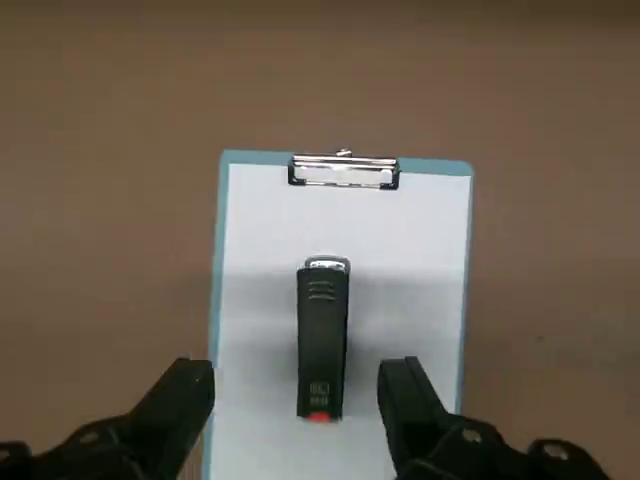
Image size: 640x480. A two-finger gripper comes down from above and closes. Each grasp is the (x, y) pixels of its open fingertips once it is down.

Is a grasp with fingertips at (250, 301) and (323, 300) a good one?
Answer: No

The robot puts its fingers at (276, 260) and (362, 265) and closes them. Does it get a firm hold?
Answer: No

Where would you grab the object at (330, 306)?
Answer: [[287, 338], [358, 339]]

